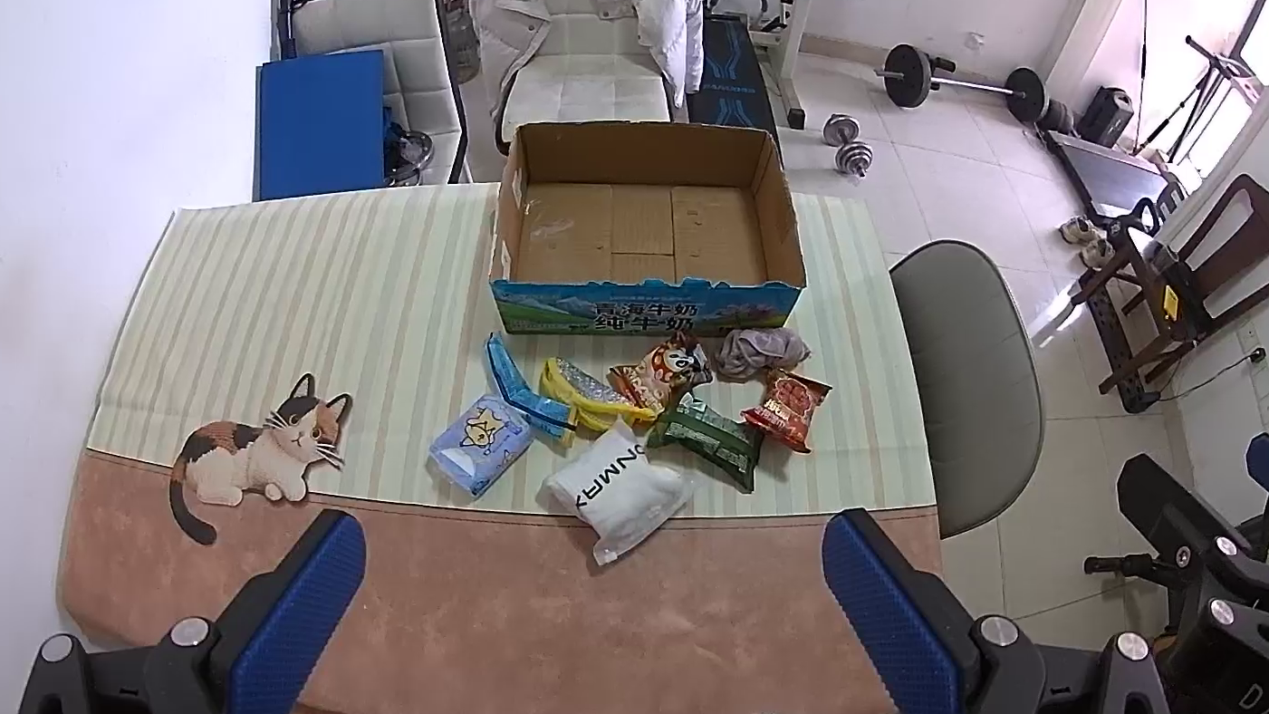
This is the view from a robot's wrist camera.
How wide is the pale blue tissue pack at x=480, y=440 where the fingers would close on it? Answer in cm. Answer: 9.8
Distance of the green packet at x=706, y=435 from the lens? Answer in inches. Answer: 21.3
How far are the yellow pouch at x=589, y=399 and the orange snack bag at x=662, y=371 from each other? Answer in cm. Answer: 8.3
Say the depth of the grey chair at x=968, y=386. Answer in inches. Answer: 22.1
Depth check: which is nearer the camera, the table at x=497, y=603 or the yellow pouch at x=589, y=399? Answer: table
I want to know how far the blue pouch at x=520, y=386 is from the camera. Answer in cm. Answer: 56.5
